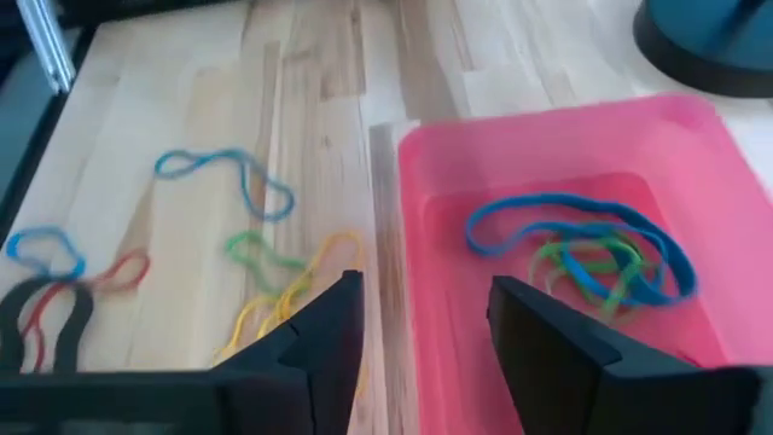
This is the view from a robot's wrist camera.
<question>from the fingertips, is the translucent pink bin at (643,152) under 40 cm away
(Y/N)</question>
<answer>Y</answer>
